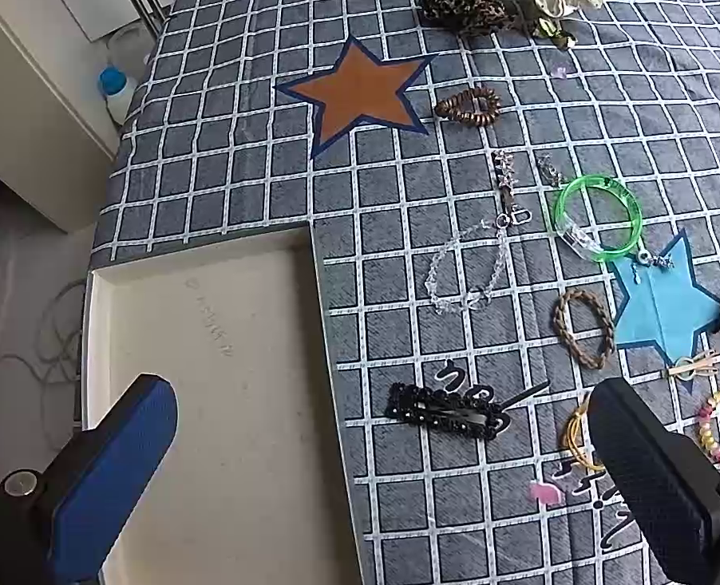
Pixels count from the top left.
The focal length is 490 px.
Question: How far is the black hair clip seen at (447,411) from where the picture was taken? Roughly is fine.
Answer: 34 cm.

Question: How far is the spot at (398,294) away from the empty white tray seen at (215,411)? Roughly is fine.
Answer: 17 cm.

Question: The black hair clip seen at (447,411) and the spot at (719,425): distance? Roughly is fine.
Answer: 22 cm.

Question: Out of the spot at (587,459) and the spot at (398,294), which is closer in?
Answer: The spot at (587,459).

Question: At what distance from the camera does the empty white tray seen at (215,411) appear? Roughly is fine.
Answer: 37 cm.

